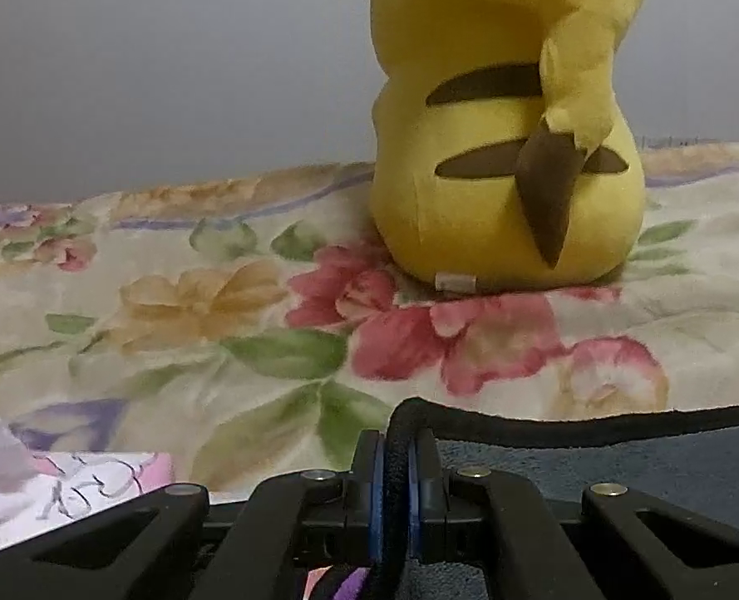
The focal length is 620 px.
[request] Give the depth of the plush seen at 504,76 relative to the camera. [inches] Return JSON.
[reply] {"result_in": 16.3}
[request] Find the distance between pixel 16,493 and the camera. [inches] Return JSON.
[reply] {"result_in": 7.0}
[request] Roughly how far is the floral bed seen at 228,308 from the plush seen at 504,76 in the actual scene, in inches? Return JSON.
[reply] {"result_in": 10.6}
